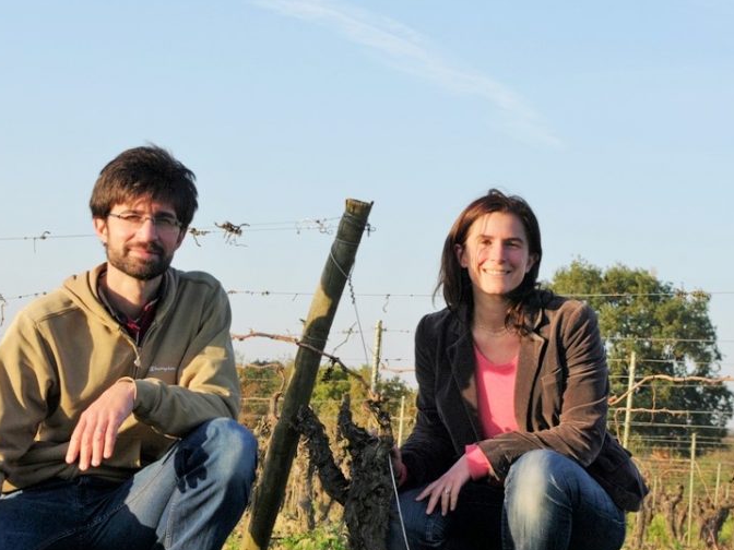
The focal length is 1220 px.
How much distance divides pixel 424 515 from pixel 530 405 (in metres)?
0.53

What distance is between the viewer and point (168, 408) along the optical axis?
12.1 feet

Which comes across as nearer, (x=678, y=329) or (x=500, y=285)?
(x=500, y=285)

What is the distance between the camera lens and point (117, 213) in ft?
12.8

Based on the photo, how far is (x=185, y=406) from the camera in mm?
3717

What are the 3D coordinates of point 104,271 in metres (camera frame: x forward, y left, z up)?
(4.09, 0.89, 0.01)

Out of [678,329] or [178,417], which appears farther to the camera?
[678,329]

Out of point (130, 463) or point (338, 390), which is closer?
point (130, 463)

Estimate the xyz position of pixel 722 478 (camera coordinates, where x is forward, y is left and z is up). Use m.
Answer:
(25.55, -7.41, -4.25)

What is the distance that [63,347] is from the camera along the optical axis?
3887 mm

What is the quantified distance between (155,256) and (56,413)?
0.61 meters

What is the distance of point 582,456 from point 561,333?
0.42 m

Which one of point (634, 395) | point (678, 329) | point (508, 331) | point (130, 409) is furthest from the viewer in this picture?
point (678, 329)

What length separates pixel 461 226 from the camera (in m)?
4.34

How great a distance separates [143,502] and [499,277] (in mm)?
1407

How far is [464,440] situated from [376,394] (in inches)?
13.9

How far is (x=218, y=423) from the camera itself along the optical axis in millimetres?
3750

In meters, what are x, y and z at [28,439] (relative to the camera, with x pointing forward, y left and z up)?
(3.88, 1.08, -0.53)

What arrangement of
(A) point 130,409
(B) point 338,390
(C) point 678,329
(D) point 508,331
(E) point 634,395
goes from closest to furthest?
(A) point 130,409 → (D) point 508,331 → (B) point 338,390 → (E) point 634,395 → (C) point 678,329

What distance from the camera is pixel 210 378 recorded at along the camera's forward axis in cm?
391

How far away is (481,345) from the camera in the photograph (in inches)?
171

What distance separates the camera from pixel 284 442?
15.1 feet

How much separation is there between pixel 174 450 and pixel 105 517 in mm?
321
